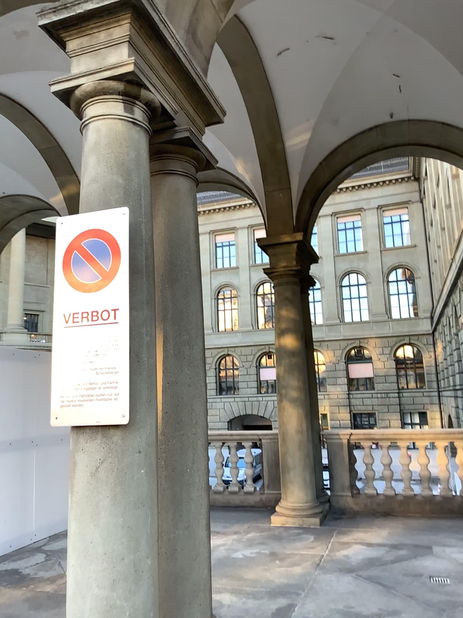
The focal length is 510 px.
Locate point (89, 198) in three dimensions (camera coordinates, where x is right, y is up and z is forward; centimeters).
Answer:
(-71, 53, 258)

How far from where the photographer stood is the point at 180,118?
120 inches

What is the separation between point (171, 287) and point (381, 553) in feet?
10.5

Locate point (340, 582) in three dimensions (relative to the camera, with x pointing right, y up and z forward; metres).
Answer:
(0.86, -2.20, 4.04)

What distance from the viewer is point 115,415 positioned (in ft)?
7.55

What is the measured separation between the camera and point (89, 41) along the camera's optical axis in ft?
8.90

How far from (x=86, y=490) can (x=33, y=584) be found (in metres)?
2.57

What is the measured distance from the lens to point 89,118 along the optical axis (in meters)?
2.68

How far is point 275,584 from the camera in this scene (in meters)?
4.08

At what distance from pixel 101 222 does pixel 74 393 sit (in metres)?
0.83

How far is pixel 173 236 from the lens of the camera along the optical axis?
10.4 ft

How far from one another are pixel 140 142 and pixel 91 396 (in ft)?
4.26

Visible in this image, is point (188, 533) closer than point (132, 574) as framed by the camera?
No

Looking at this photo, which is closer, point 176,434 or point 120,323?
point 120,323

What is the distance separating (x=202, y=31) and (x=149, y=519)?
3126 millimetres

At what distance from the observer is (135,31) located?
268 centimetres

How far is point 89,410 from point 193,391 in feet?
2.76

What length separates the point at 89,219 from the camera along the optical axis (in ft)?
8.23

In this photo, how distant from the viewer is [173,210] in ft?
10.4

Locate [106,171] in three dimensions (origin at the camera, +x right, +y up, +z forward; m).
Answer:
(-0.63, 0.66, 2.60)
